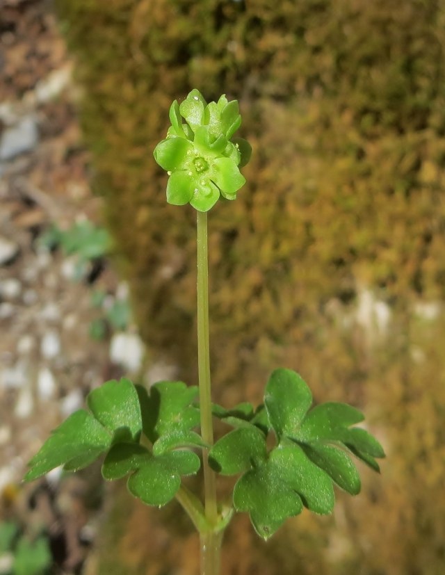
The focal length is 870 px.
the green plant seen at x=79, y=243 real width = 0.014m.
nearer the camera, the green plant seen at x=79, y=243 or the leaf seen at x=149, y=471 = The leaf.
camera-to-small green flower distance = 0.060m.
